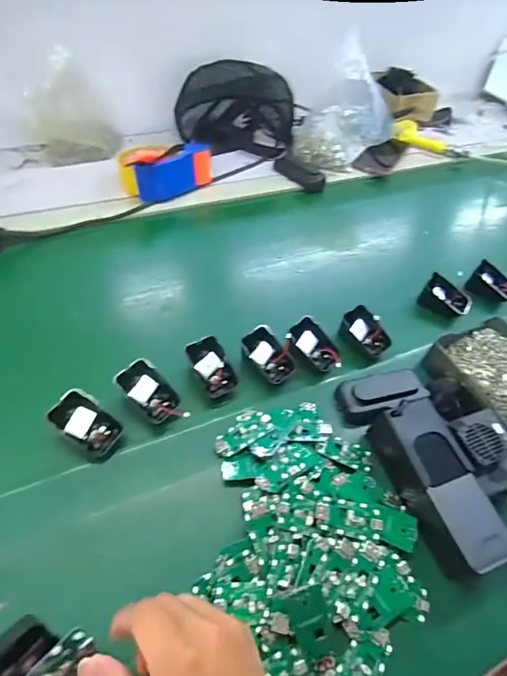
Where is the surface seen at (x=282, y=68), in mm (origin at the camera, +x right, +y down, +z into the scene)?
(70, -648, 1008)

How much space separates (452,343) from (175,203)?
507 mm

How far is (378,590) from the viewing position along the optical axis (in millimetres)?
361

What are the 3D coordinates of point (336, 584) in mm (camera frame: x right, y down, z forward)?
(71, 212, 359)

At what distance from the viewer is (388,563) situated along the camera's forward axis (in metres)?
0.378

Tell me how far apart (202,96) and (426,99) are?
19.91 inches

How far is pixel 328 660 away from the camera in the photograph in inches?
13.21

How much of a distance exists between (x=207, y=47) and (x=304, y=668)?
1.160 metres

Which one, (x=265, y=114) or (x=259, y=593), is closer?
(x=259, y=593)

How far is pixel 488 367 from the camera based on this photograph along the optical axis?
0.503 meters

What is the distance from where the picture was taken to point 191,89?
806mm

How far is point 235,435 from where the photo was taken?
0.445 meters

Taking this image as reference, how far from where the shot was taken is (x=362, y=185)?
88.3 centimetres

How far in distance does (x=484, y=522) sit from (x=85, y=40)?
108.1 centimetres

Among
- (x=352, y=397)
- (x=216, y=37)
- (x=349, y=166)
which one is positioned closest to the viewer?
(x=352, y=397)

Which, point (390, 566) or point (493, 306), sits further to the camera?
point (493, 306)

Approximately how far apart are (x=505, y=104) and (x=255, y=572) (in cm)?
132.8

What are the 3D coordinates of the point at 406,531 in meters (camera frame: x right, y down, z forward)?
(0.145, 0.183, 0.396)

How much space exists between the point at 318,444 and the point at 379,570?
0.411 feet

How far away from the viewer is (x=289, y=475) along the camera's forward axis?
40.6 cm

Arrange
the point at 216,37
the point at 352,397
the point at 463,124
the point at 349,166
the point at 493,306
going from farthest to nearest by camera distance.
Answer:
1. the point at 463,124
2. the point at 216,37
3. the point at 349,166
4. the point at 493,306
5. the point at 352,397

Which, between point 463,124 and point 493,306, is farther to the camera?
point 463,124

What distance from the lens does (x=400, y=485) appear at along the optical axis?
0.429 metres
